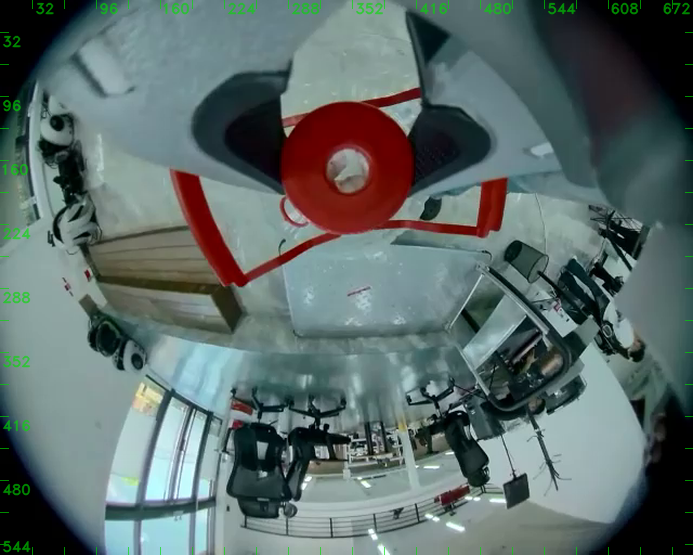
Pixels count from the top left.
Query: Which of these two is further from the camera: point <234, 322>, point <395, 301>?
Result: point <234, 322>
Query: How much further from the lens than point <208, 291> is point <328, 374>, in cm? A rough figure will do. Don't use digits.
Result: twenty-five centimetres
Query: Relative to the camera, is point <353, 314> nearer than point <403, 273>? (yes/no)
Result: no
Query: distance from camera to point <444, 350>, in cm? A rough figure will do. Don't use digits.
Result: ninety-four centimetres
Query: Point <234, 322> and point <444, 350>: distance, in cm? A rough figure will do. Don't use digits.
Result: one hundred forty centimetres
